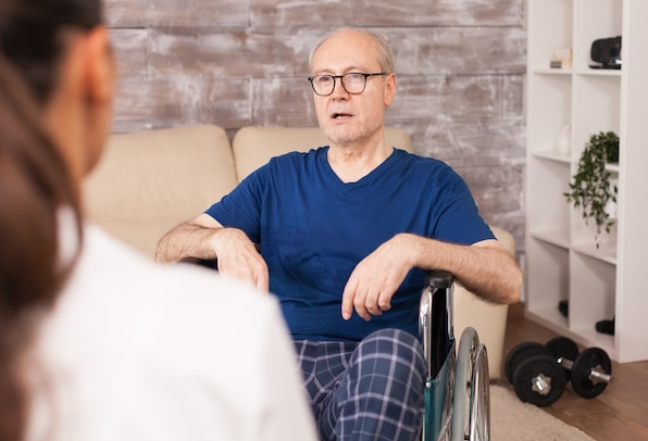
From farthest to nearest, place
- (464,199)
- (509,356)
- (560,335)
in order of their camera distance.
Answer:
(560,335) → (509,356) → (464,199)

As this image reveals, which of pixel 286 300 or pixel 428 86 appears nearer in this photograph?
pixel 286 300

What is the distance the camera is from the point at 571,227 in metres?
3.90

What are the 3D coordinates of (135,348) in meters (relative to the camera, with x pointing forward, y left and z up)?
(0.69, 0.13, -0.09)

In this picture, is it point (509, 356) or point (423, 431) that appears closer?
point (423, 431)

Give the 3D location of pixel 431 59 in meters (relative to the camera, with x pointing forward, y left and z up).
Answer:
(3.99, -0.43, 0.64)

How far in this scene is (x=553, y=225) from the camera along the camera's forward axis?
4.22 metres

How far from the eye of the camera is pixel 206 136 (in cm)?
350

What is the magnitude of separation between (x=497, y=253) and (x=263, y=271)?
47 cm

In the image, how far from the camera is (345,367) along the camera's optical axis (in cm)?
203

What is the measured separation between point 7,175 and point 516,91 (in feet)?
12.2

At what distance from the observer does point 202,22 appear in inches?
147

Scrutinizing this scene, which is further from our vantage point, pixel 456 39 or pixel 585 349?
pixel 456 39

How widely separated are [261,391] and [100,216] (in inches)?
105

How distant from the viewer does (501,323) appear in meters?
3.25

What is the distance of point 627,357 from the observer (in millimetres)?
3557

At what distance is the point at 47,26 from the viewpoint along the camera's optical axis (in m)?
0.67

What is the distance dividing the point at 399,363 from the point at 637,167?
2.08 meters

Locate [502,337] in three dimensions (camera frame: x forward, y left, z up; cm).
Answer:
(328, -59, -38)

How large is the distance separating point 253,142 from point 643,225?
1393 millimetres

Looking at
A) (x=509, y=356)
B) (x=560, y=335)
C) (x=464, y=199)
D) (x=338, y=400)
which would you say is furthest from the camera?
(x=560, y=335)

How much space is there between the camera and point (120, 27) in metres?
3.64

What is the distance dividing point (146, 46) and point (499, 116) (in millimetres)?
1472
